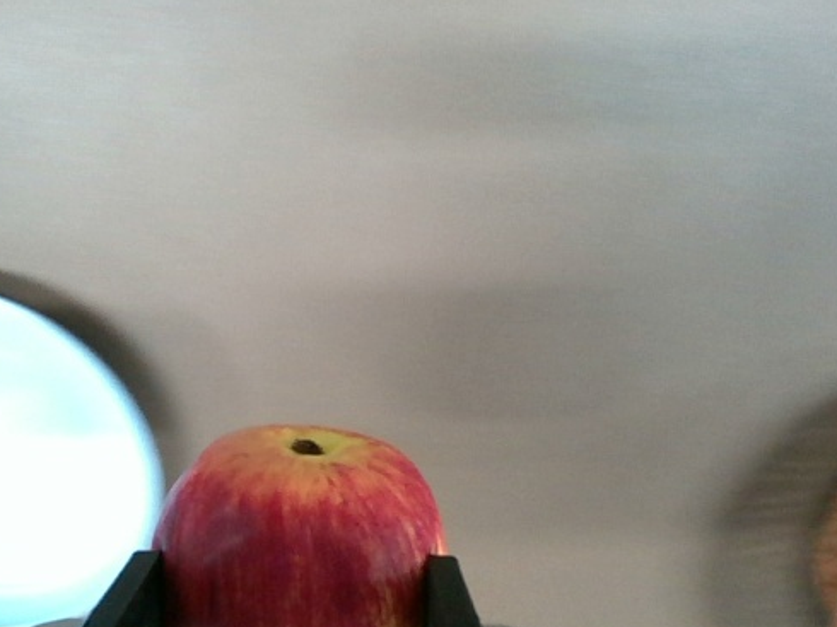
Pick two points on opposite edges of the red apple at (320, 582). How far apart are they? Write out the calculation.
Physical size ≈ 5.3 cm
Edges: (168, 582), (422, 582)
Size in the image = 422 - 168 = 254 px
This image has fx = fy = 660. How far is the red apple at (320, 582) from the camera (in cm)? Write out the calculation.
Depth = focal length * physical size / size in the image = 660 * 5.3 / 254 = 13.8 cm
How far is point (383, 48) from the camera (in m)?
0.271
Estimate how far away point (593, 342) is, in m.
0.323
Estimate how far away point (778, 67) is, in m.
0.275
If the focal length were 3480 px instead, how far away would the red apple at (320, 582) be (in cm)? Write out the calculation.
Depth = focal length * physical size / size in the image = 3480 * 5.3 / 254 = 72.6 cm
